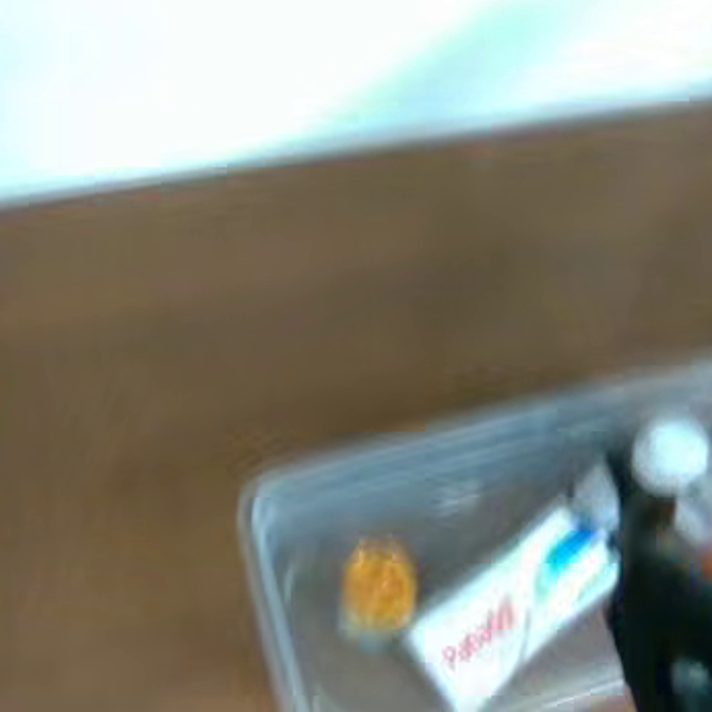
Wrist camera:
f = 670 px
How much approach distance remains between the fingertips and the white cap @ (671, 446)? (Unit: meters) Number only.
0.203
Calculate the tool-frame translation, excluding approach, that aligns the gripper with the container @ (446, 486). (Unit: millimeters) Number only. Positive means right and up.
91, -183
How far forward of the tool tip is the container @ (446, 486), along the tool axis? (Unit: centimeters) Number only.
25.3
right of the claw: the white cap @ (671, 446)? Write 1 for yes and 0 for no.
1
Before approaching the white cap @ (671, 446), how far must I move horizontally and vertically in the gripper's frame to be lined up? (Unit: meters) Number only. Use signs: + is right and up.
0.186, -0.119
